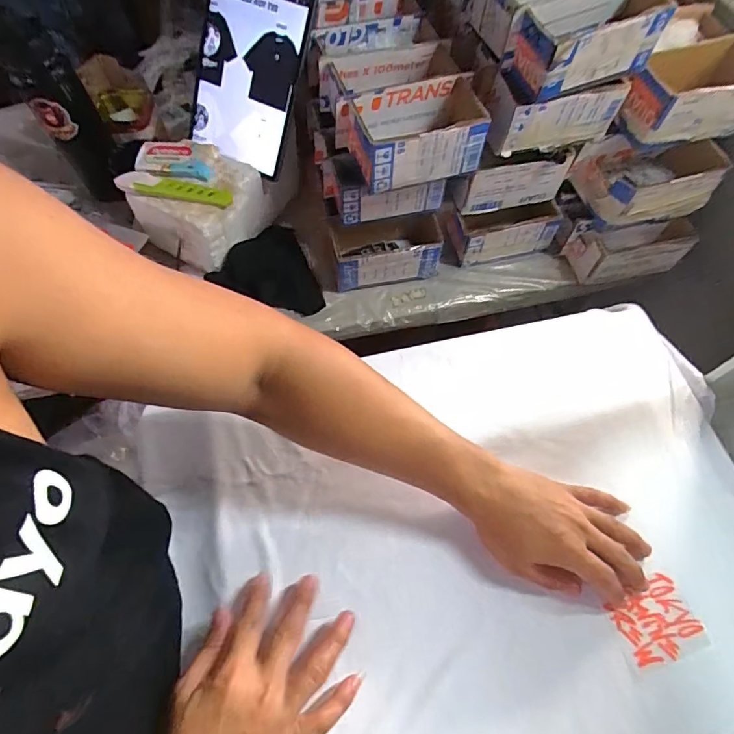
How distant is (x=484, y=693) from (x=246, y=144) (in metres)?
0.743

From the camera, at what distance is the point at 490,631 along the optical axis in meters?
0.397

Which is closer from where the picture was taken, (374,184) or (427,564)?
(427,564)

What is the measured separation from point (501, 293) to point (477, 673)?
0.520m

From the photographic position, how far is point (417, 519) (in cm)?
43.3

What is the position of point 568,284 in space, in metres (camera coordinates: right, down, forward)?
(0.316, -0.129, 0.727)

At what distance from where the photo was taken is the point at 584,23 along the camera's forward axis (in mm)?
554

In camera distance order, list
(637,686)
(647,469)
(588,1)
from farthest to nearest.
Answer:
(588,1) → (647,469) → (637,686)

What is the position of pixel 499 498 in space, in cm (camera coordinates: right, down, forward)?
(11.1, 11.0, 38.8)

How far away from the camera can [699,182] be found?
24.20 inches

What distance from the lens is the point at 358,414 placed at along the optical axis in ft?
1.139

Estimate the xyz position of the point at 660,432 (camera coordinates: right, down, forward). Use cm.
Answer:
(29.7, 6.6, 46.9)

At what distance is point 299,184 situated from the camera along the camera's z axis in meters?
0.698

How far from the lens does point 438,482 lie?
15.21 inches

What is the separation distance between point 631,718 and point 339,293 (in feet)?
1.905

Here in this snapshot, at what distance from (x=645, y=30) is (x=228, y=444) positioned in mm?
639

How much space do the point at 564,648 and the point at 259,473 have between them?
0.310 meters

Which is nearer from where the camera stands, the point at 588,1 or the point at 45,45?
the point at 588,1

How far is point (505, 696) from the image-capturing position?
37.6 centimetres

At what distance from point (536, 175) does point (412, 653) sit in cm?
61.4

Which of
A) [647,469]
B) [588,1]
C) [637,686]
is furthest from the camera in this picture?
[588,1]

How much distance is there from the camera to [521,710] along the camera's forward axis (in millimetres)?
371

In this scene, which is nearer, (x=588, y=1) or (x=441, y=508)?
(x=441, y=508)
